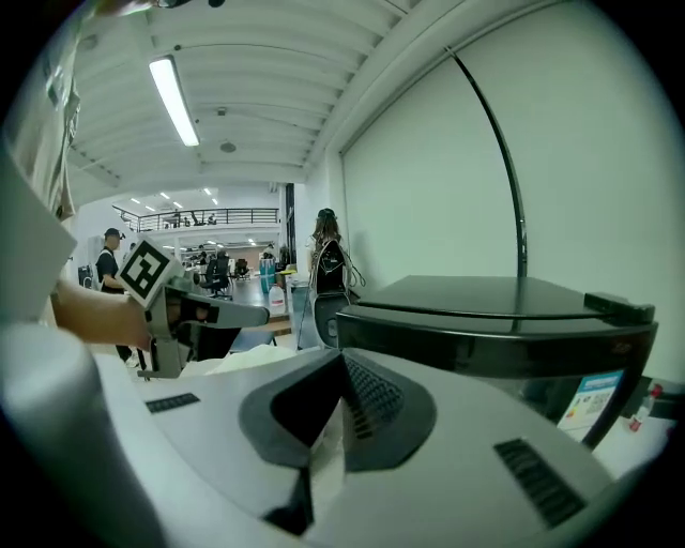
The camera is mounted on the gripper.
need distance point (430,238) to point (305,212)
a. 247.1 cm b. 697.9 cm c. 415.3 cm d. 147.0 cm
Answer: a.
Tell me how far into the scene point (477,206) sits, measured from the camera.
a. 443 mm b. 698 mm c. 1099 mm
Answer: b.
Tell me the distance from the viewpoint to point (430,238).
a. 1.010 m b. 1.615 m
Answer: a.
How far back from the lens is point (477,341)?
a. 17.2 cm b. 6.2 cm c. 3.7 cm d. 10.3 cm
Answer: d.
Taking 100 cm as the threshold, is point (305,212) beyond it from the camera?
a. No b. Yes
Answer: b.
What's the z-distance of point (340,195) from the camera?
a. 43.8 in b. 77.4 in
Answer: b.
